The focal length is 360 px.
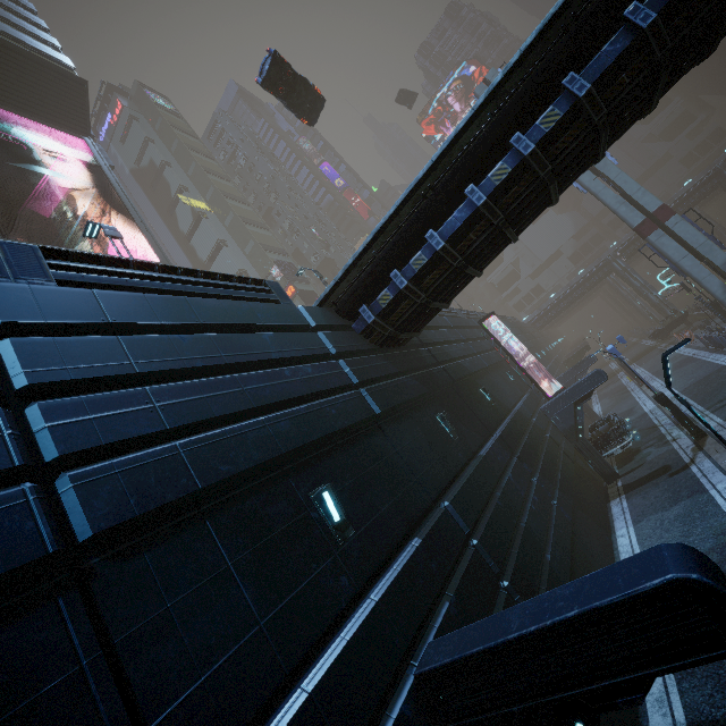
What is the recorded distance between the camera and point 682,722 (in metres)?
7.15

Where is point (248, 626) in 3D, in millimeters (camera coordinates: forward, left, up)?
(4066, 1277, -2954)

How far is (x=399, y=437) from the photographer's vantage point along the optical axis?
8.86 meters

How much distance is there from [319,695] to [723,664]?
9.21 meters

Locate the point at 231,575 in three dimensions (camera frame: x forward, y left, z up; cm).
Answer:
(430, 155, -252)

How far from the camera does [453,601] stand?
6.07 m

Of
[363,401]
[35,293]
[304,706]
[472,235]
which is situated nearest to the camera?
[304,706]

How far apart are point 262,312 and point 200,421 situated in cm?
354

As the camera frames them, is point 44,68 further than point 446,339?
Yes

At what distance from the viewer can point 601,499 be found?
17.0 metres

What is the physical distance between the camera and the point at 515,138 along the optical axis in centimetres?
799

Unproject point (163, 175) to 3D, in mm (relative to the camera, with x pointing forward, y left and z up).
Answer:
(55594, 30490, 28752)

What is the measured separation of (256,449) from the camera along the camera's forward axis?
5.50 m

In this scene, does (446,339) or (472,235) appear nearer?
(472,235)

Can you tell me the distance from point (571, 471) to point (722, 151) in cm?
9353

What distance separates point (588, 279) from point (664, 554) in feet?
182

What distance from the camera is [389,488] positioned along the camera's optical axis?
730 centimetres

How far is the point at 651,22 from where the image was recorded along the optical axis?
6.70 metres

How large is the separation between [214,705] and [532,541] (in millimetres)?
8325

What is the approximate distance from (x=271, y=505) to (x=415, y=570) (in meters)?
2.68

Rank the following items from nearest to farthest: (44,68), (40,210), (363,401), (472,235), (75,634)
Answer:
(75,634)
(363,401)
(472,235)
(44,68)
(40,210)

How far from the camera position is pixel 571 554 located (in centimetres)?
1084

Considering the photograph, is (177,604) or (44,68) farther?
(44,68)
